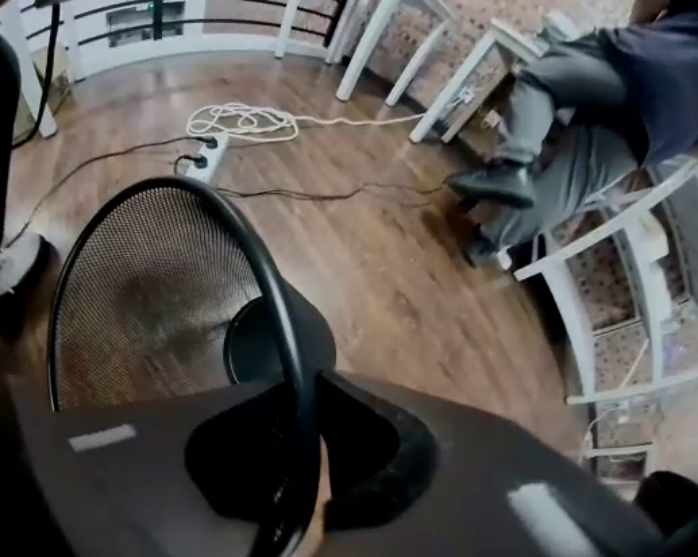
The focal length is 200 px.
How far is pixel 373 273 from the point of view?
0.480 metres

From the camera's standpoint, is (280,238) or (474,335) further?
(474,335)

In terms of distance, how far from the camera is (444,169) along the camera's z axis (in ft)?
3.137

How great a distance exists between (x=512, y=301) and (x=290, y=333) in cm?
98.1

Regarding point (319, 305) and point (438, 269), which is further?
point (438, 269)

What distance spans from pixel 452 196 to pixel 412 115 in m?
0.863

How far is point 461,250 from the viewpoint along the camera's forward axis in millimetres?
694

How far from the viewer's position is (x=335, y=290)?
1.372 ft

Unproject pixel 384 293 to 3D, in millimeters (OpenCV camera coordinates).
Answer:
(82, 34, 471)

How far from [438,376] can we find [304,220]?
1.610 ft

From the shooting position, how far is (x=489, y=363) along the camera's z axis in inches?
22.00

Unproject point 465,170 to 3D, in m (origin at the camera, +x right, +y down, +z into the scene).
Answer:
(0.741, -0.662, 1.113)

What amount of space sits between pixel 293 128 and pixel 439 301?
2.330 ft

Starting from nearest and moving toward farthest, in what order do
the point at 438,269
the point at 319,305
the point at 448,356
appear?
the point at 319,305 → the point at 448,356 → the point at 438,269

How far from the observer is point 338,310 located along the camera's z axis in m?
0.404

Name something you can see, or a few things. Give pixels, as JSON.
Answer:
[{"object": "seated person", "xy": [621, 95]}]

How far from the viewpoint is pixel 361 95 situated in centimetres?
98.7

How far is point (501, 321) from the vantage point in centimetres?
66.5
